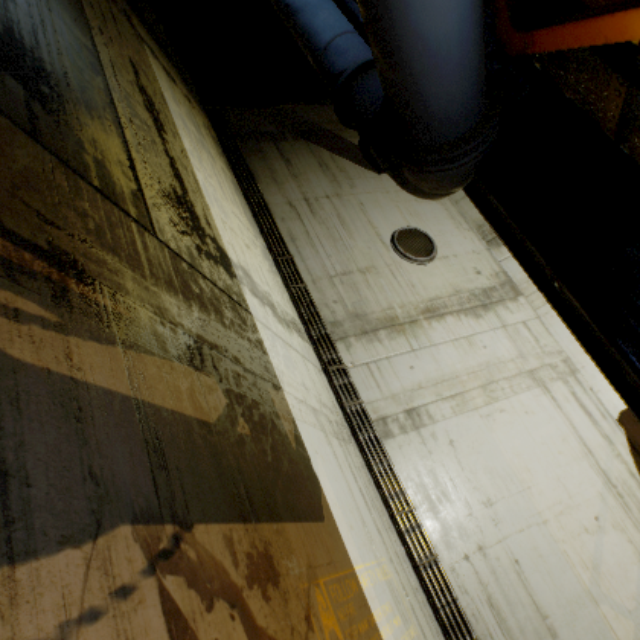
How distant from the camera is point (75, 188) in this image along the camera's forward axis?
2711mm

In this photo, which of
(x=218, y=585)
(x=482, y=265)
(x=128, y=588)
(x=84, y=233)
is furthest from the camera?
(x=482, y=265)

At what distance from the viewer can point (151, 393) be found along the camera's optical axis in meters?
2.30

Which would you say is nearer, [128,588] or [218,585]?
[128,588]

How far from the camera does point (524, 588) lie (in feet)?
17.9

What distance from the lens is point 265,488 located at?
9.54 feet

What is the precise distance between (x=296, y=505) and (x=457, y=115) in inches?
98.7

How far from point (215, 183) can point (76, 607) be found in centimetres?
582

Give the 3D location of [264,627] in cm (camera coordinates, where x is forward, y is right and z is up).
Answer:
(213, -24, -136)

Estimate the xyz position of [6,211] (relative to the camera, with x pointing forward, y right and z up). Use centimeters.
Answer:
(204, -128, 45)

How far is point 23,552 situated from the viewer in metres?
1.30

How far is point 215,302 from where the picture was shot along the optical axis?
12.8ft

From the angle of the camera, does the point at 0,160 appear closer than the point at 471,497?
Yes

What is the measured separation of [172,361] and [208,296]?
120 centimetres

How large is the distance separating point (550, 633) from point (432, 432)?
8.23 ft

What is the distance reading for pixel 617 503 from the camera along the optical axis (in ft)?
20.9

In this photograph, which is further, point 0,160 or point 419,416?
point 419,416

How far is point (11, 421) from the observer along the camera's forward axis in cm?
149

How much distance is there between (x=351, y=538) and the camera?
3887mm

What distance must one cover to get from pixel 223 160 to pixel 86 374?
690 cm

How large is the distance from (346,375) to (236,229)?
2.39m

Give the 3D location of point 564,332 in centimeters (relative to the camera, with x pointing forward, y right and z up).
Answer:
(790, 401, -21)

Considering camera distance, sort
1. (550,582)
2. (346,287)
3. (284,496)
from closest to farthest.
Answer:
(284,496), (550,582), (346,287)
